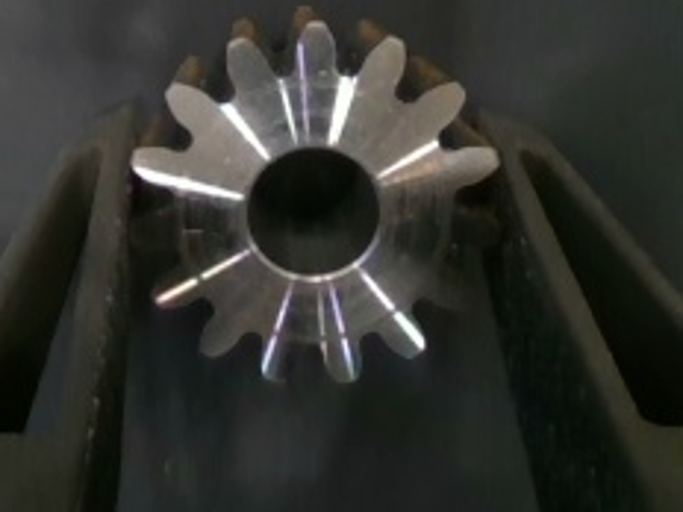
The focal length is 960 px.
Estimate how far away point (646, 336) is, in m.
0.089
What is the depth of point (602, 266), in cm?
9.5
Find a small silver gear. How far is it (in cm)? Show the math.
Position in the image: (334, 245)
Endpoints: (186, 150), (443, 253)
Apparent size = √((443 - 186)² + (253 - 150)²) = 277 px
Physical size ≈ 3.2 cm
Depth = focal length × physical size / apparent size = 960 × 3.2 / 277 = 11.1 cm
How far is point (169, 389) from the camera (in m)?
0.147
